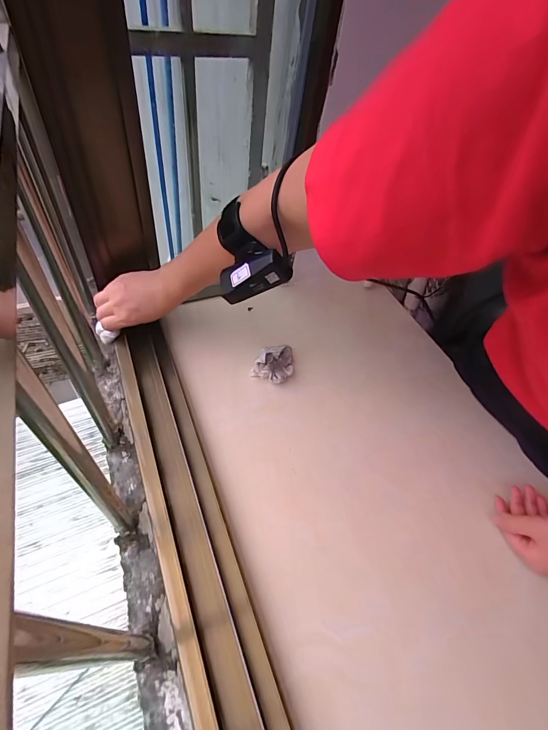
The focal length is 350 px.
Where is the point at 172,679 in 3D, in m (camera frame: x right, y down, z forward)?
(-0.090, 0.279, 0.311)

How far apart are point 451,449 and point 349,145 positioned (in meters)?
0.417

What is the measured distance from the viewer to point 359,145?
0.211 metres

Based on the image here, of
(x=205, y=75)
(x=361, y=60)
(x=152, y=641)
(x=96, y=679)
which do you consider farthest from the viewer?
(x=205, y=75)

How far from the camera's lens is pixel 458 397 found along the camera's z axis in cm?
54.3

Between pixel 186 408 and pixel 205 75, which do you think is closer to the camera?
pixel 186 408

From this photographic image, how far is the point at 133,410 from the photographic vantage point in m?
0.458

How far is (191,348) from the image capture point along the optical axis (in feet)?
1.658

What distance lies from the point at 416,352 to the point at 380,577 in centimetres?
36.1

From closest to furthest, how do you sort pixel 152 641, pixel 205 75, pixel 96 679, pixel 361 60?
pixel 152 641, pixel 96 679, pixel 361 60, pixel 205 75

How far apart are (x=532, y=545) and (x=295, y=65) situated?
2.064 ft

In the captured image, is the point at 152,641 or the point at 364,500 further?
the point at 364,500

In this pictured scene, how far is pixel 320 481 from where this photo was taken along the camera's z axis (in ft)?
1.492

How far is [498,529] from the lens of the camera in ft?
1.353

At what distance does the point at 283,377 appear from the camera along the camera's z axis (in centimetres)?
49.8

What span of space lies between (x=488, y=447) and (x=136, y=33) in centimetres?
68.8

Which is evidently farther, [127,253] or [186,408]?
[127,253]

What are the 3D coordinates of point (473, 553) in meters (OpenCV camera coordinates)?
(0.226, 0.214, 0.397)

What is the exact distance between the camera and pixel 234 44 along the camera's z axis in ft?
1.548

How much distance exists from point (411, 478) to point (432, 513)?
0.154 ft

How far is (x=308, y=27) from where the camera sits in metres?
0.413

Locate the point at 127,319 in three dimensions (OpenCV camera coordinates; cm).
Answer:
(-18.9, -5.9, 45.1)

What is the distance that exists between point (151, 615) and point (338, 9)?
2.193 ft
